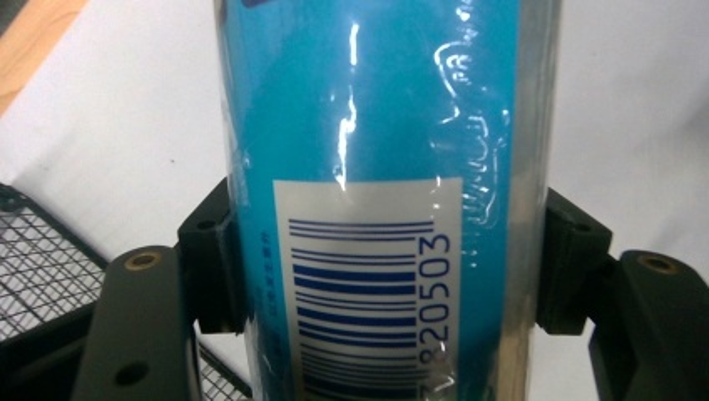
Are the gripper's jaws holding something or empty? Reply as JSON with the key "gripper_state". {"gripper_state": "holding something"}
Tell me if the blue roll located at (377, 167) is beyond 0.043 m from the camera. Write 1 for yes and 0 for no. 1
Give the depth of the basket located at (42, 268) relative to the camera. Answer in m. about 0.263 m
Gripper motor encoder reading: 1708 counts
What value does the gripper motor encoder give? The gripper motor encoder reads 1708 counts.
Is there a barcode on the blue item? Yes, there is.
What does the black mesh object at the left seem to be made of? Metal wire
